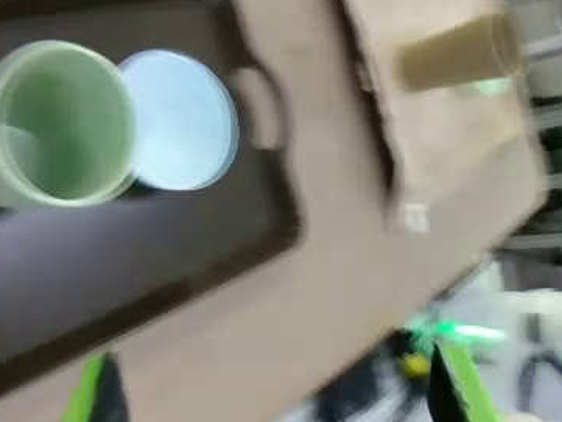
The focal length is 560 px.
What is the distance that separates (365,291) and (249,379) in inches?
7.59

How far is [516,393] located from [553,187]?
56.18 inches

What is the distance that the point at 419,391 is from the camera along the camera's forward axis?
36.97 inches

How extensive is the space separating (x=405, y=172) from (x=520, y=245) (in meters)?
2.037

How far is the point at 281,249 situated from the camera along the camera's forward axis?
0.556 meters

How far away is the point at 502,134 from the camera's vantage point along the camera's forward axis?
0.908 metres

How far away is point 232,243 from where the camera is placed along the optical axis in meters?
0.546

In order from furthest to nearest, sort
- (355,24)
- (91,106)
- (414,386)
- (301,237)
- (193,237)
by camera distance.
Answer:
1. (414,386)
2. (355,24)
3. (301,237)
4. (193,237)
5. (91,106)

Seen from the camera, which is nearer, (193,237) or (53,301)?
(53,301)

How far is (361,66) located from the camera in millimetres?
689

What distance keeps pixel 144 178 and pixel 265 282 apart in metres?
0.198

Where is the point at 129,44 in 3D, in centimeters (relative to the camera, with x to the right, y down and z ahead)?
(-13.9, -15.0, 48.7)

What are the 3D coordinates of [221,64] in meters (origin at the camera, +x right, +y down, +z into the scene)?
(-0.060, -0.146, 0.553)

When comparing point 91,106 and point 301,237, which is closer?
point 91,106

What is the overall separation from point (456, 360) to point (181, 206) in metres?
0.411

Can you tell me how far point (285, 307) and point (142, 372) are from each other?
174 millimetres

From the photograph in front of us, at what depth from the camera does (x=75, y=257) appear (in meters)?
0.441

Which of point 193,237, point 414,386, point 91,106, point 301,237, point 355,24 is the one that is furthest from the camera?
point 414,386

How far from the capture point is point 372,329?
0.672 meters

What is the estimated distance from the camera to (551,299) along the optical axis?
927 millimetres

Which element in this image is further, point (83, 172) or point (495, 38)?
point (495, 38)

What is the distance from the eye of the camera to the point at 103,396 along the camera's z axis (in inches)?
4.84

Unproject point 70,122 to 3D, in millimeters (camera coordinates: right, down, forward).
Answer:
(-142, -59, 361)
